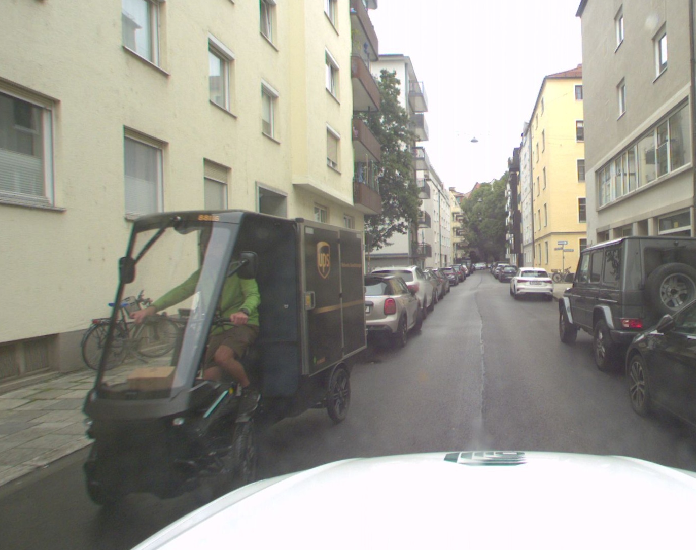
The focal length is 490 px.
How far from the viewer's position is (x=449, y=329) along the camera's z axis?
11795 millimetres

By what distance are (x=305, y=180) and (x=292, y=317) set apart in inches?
490

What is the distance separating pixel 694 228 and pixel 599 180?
11.2m

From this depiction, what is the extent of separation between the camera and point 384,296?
380 inches

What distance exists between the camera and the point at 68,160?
833 centimetres

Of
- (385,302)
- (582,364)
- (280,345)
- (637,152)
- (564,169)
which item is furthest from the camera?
(564,169)

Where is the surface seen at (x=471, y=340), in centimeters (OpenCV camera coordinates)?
(258, 133, 986)

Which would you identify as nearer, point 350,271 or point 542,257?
point 350,271

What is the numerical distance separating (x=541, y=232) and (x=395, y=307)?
1514 inches

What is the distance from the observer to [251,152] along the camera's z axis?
1389 cm

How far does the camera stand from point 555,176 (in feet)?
121

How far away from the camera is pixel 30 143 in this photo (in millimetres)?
8297

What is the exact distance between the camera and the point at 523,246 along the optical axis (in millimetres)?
61607

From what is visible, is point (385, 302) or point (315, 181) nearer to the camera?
point (385, 302)

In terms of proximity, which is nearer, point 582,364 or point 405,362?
point 582,364

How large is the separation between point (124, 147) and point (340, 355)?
628 centimetres

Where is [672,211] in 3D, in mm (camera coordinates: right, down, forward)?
(9228, -1789, 12190)

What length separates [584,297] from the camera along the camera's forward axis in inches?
310

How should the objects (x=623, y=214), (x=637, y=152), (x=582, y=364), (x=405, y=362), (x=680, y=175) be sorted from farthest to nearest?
(x=623, y=214) > (x=637, y=152) > (x=680, y=175) > (x=405, y=362) > (x=582, y=364)

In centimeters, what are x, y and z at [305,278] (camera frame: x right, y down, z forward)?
(-32, 3, 458)

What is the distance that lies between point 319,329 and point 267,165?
10830 mm

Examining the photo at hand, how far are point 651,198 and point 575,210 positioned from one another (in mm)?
24159

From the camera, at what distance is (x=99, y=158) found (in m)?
8.93
